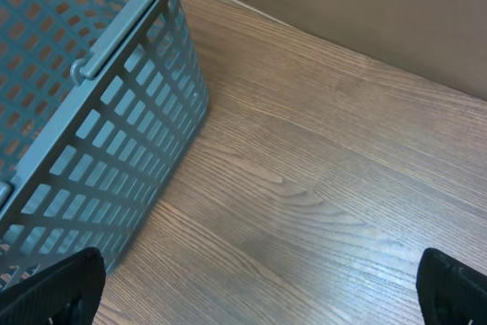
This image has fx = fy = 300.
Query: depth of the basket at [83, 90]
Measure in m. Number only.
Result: 0.220
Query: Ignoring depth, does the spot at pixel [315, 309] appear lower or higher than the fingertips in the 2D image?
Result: lower
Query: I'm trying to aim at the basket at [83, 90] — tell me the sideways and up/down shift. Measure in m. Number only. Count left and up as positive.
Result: [+0.127, +0.021]
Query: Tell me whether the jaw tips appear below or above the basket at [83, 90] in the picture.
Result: below
